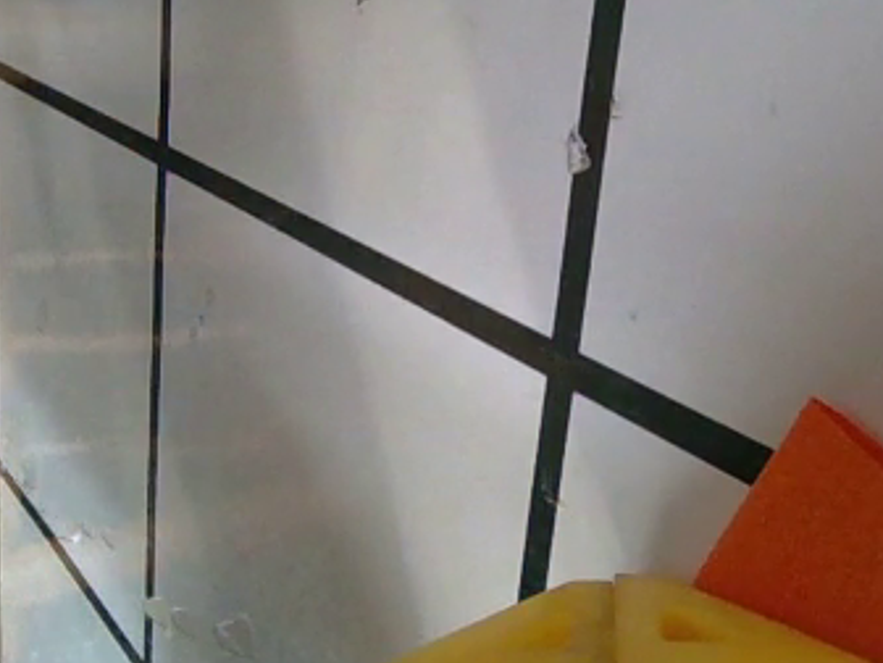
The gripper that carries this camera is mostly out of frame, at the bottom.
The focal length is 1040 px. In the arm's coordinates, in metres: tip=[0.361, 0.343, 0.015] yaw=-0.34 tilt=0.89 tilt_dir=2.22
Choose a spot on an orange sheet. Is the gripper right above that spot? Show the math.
Orange sheet: at (844, 551)
Going straight down, the gripper lands at: (649, 622)
Error right in the image ≈ 0.023 m
Error up in the image ≈ 0.012 m
Image right, in the arm's axes = (cos(yaw), sin(yaw)) = (cos(-0.34), sin(-0.34)) = (0.943, -0.333)
Image up, in the arm's axes = (-sin(yaw), cos(yaw)) = (0.333, 0.943)
Move = error right × image right + error up × image up = 0.023 × (0.943, -0.333) + 0.012 × (0.333, 0.943) = (0.026, 0.004) m
New position = tip + move = (0.361, 0.343) + (0.026, 0.004) = (0.387, 0.347) m
Distance to move = √(0.026² + 0.004²) = 0.026 m
Lined up (within 0.02 m)? 0.026 ≥ 0.02, so no
